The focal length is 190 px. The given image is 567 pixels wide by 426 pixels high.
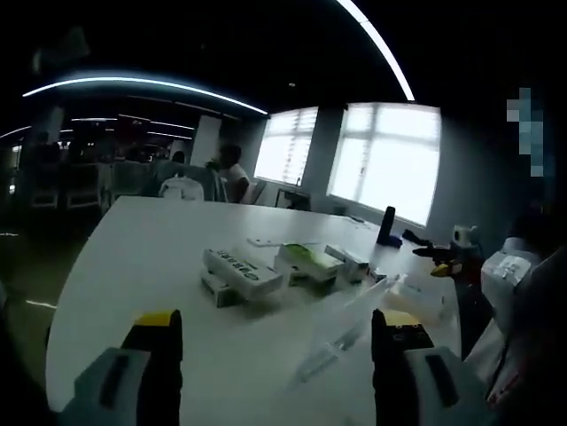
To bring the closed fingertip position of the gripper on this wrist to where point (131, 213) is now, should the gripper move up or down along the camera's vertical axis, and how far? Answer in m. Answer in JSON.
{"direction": "up", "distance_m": 0.090}

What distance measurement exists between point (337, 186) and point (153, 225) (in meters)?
2.97

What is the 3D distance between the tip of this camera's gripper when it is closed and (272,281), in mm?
137

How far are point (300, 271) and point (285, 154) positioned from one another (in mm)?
3953

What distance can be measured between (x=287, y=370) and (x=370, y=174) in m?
2.90

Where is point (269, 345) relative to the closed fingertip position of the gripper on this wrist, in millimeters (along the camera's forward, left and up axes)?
(76, 12, -101)

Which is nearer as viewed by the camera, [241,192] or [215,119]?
[241,192]

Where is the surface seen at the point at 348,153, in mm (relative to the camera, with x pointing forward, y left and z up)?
(2842, -1137, 1202)

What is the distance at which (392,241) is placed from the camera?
0.99 meters

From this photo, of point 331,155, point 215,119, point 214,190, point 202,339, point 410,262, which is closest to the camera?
point 202,339

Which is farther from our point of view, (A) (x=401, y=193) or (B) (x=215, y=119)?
(B) (x=215, y=119)

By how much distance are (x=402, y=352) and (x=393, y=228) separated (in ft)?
8.73

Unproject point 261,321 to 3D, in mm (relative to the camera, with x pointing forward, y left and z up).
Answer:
(242, 27, -138)

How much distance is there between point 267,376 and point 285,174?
4.00 metres

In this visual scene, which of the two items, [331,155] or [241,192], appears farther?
[331,155]

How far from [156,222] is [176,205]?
0.944 ft

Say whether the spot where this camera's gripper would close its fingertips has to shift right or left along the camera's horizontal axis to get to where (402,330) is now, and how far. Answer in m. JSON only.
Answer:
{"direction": "right", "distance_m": 0.063}

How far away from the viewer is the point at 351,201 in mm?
2806

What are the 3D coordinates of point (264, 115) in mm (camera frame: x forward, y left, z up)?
(4528, 454, 2995)

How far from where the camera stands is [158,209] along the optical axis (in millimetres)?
639

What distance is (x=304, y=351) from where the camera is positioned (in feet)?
0.66

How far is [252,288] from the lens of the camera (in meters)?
0.23

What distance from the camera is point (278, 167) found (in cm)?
414.9

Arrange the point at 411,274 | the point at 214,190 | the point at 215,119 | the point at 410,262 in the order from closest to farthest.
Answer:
1. the point at 411,274
2. the point at 410,262
3. the point at 214,190
4. the point at 215,119

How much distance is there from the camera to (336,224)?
119.1 centimetres

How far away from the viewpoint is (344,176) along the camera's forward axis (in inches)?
115.27

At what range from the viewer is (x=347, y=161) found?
112.59 inches
